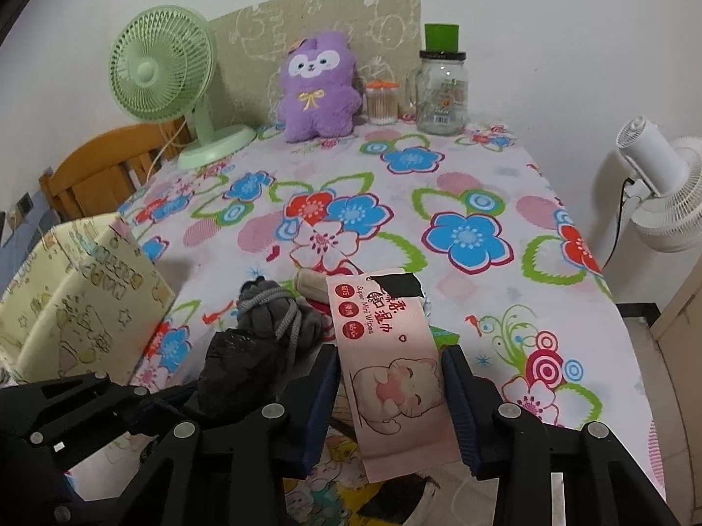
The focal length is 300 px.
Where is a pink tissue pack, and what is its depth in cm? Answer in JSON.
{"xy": [388, 355], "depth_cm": 11.5}
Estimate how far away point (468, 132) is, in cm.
46.1
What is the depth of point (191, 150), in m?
0.472
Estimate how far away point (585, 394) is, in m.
0.155
